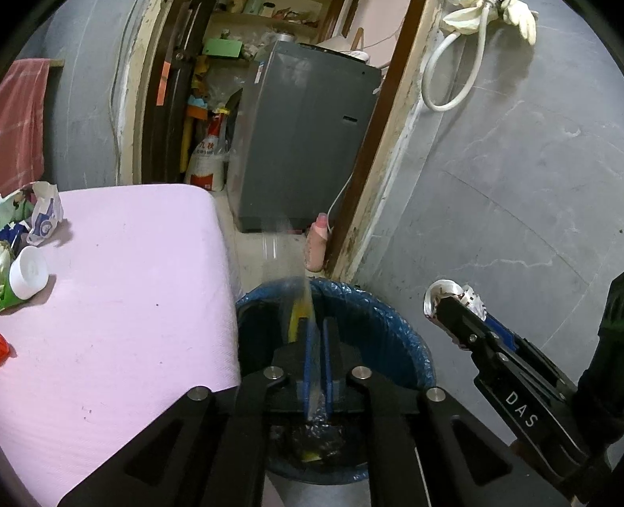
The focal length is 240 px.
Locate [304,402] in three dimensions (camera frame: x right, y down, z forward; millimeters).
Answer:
(-2, 46, 66)

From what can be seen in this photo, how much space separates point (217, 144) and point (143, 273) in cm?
136.6

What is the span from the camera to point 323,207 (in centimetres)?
113.3

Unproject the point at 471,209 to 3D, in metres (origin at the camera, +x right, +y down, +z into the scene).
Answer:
(0.417, -0.118, 0.528)

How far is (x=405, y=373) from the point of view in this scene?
285mm

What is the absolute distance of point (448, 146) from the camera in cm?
58.3

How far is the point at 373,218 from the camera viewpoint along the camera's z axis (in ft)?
2.522

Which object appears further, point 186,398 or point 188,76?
point 188,76

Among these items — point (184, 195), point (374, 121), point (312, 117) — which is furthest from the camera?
point (312, 117)

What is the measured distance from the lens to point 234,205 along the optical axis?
3.521 feet

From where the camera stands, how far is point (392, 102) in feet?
1.945

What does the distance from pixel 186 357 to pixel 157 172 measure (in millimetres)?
1397

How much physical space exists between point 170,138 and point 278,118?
66.9 centimetres

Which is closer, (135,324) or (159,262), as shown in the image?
(135,324)

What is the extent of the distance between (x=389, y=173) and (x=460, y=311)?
2.068 ft

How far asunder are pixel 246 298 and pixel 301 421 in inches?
9.72

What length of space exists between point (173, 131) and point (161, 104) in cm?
18.1

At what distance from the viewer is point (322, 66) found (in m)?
0.733

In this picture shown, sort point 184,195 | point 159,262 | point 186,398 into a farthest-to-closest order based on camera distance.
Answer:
1. point 184,195
2. point 159,262
3. point 186,398

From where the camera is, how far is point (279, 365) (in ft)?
0.279

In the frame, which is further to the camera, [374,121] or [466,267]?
[374,121]

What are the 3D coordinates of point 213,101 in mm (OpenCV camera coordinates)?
(-664, -1033, 1307)

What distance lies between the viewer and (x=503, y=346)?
0.093 meters
